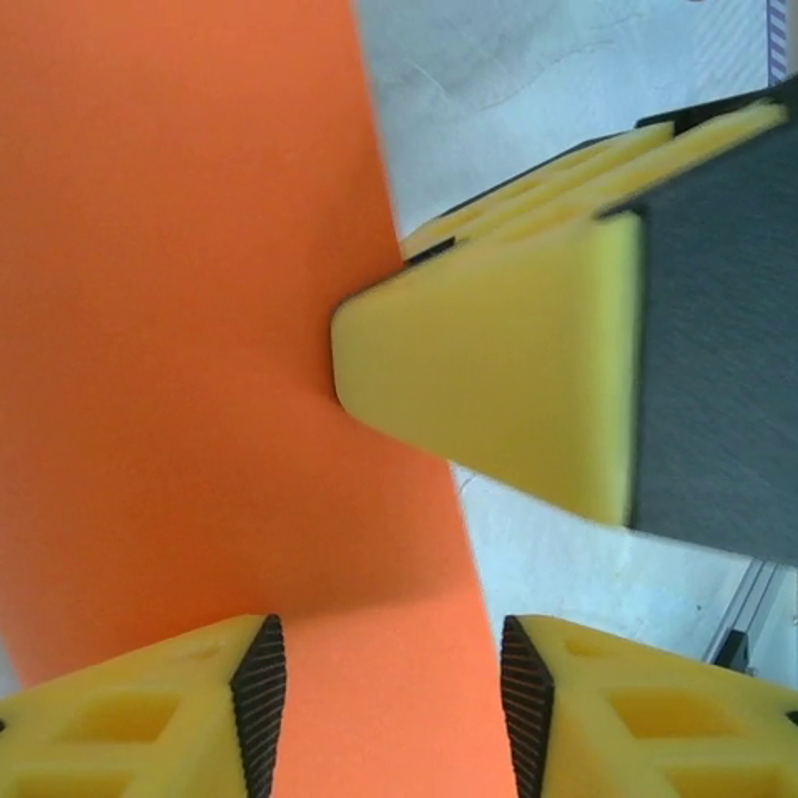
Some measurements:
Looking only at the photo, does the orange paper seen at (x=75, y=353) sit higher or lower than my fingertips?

Higher

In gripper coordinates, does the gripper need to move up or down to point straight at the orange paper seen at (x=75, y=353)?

Up

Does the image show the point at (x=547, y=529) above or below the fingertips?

Above

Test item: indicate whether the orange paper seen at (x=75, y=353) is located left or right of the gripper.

Left

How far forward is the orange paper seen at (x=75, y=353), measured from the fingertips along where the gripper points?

1.6 cm

